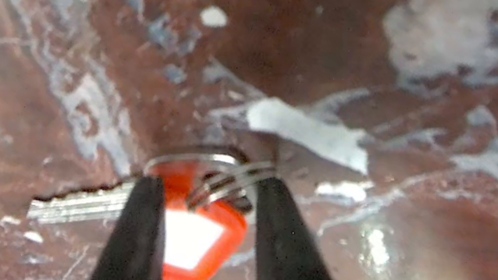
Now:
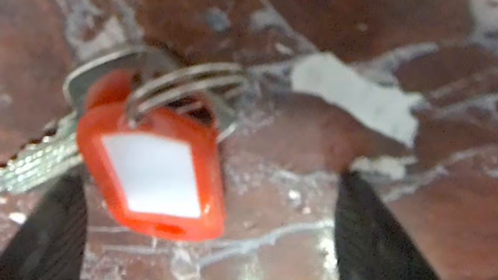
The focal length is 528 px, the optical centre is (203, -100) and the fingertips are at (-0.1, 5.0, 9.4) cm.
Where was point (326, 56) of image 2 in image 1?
[274, 101]
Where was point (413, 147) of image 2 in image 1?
[368, 174]
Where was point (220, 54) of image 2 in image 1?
[183, 101]
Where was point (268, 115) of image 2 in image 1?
[233, 149]
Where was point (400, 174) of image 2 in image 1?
[362, 196]
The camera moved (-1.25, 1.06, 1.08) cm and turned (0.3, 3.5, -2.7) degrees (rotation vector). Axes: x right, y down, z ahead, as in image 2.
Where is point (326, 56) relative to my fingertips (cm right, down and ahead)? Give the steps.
In image 1: (274, 101)
Lens distortion: small
Corrected for the turn = (274, 101) rotated by (-0.3, -3.5, 2.7) degrees = (232, 105)
Parallax in x = 232 − 326 = -94 px
Pixels from centre = 232 − 203 = 29 px
Depth = (focal length × move right − pixels from centre × move ahead) / parallax = (528 × (-1.25) − 29 × 1.08) / (-94) = (-660 − 31.32) / (-94) = -691.32 / (-94) = 7.4 cm
Right of the camera ≈ 1.7 cm
Down from the camera ≈ 2.0 cm
From the fingertips = (right, down, depth) − fingertips = (1.7, 2.0, 7.4) − (-0.1, 5.0, 9.4) = (1.8, -3.0, -2.0) cm
Would the fingertips close on that exact spot? no
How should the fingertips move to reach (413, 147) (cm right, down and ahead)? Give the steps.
In image 1: (368, 174)
Lens distortion: small
Corrected for the turn = (368, 174) rotated by (-0.3, -3.5, 2.7) degrees = (321, 180)
Parallax in x = 321 − 413 = -92 px
Pixels from centre = 321 − 203 = 118 px
Depth = (focal length × move right − pixels from centre × move ahead) / parallax = (528 × (-1.25) − 118 × 1.08) / (-92) = (-660 − 127.44) / (-92) = -787.44 / (-92) = 8.6 cm
Right of the camera ≈ 3.4 cm
Down from the camera ≈ 3.8 cm
From the fingertips = (right, down, depth) − fingertips = (3.4, 3.8, 8.6) − (-0.1, 5.0, 9.4) = (3.5, -1.2, -0.8) cm
Would the fingertips close on that exact spot? maybe
